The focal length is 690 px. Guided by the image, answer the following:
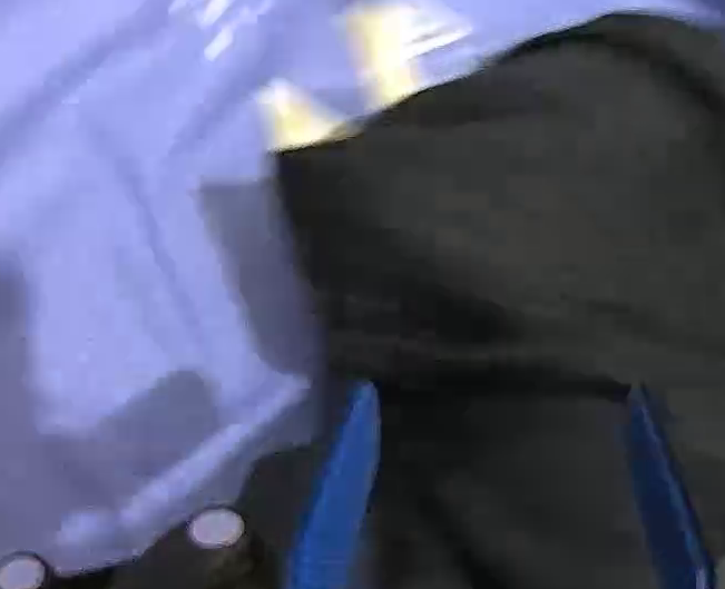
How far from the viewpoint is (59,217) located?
194 mm

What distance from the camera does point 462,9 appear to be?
0.891 ft

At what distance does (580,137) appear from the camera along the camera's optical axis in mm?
219

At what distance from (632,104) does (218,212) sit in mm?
157

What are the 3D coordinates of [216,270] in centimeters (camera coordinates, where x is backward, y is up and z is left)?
(-20.9, 0.7, 4.5)

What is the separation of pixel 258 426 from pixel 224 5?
14.9cm

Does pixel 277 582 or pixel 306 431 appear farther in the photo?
pixel 306 431

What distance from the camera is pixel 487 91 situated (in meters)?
0.22

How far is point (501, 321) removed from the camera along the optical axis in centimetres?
17.8

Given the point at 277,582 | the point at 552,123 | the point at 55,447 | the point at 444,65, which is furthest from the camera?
the point at 444,65

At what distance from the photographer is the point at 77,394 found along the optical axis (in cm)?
18.4

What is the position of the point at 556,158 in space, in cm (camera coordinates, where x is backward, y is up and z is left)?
(-21.0, 4.3, -6.1)

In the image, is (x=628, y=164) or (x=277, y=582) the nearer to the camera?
(x=277, y=582)

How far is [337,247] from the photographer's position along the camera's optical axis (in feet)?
0.61

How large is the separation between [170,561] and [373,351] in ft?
0.38

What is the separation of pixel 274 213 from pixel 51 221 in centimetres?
7.2

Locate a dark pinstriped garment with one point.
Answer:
(657,225)

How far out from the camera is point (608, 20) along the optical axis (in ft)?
0.86
